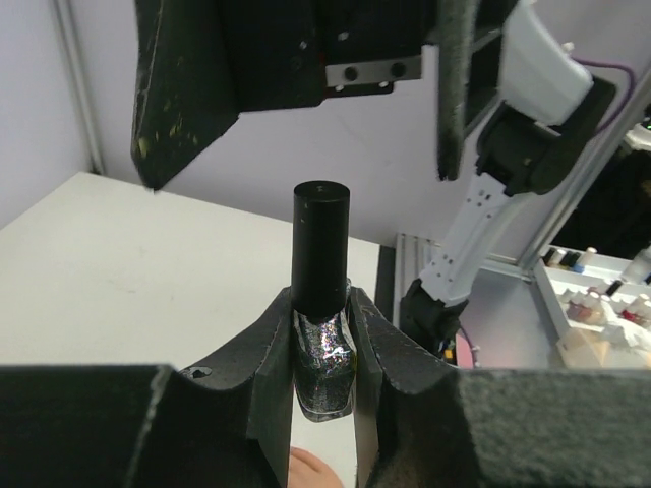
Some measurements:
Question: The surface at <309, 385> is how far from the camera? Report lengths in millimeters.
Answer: About 113mm.

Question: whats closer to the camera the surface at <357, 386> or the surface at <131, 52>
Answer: The surface at <357, 386> is closer.

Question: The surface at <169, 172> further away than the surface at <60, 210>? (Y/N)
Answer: N

